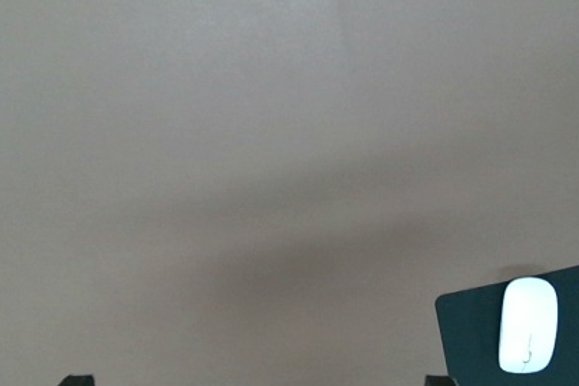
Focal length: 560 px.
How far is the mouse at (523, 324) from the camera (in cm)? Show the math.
Actual span: about 5.9 cm
Edges: (500, 323), (556, 327)
Apparent span = sqrt((556 - 500)^2 + (327 - 323)^2) = 56 px
Depth = focal length * actual span / apparent span = 560 * 5.9 / 56 = 59.0 cm
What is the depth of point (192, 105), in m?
0.565
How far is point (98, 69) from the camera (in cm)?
55.8
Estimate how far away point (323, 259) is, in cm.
59.9
